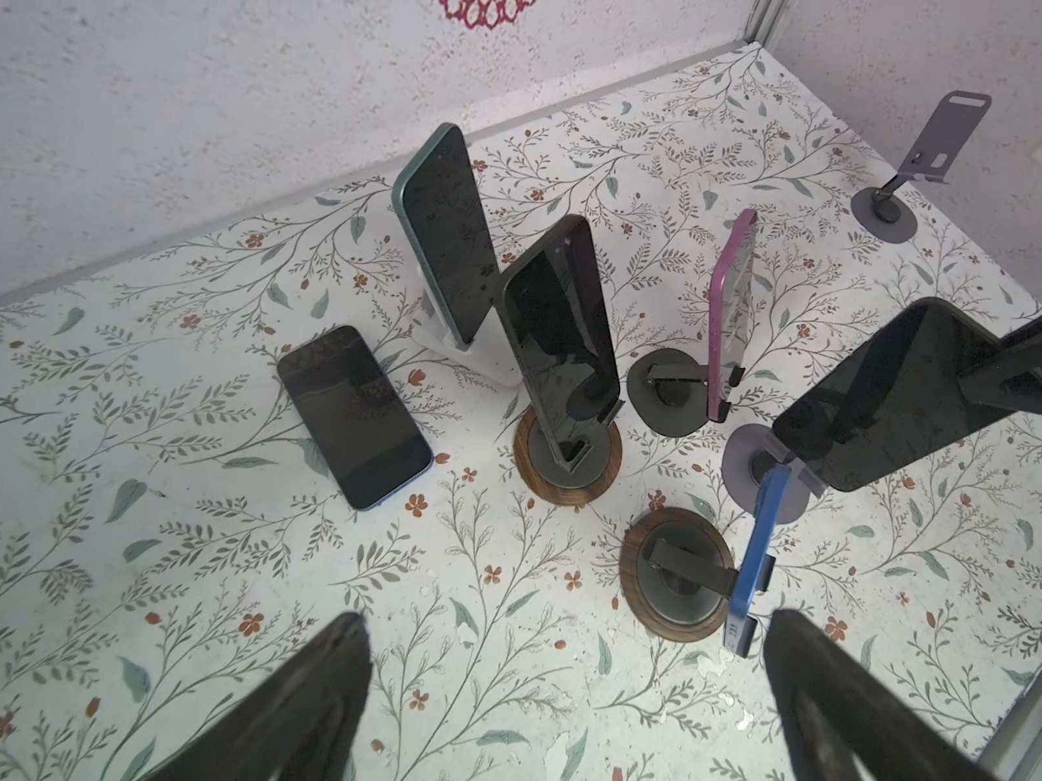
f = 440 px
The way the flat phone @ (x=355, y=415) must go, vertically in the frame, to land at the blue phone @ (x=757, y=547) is down.
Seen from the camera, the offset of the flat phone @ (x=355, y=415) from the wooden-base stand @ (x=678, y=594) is 26.0 cm to the left, 12.7 cm up and 2.6 cm forward.
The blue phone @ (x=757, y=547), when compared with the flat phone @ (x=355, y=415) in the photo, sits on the right.
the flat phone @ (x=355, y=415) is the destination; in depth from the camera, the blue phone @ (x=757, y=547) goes farther
